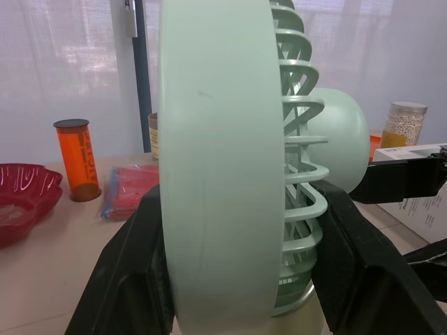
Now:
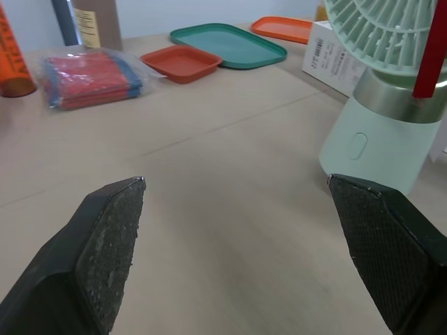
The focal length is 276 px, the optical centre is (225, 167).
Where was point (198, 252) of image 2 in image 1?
out of view
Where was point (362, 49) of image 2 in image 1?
moved
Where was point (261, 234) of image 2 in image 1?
out of view
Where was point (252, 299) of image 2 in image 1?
out of view
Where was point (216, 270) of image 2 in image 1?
out of view
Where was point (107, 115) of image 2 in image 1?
hidden
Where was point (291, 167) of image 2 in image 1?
out of view
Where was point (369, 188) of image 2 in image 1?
on the gripper
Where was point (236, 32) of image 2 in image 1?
hidden
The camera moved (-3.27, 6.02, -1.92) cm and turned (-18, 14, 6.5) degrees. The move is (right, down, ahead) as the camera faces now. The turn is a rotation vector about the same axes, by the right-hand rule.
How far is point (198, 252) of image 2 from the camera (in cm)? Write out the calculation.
Match in image 1: out of view, so can't triangulate
Depth by eye ≈ 22.1 cm
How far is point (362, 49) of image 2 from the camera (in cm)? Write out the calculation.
Match in image 1: it moved, so can't triangulate
Depth by eye ≈ 18.7 cm
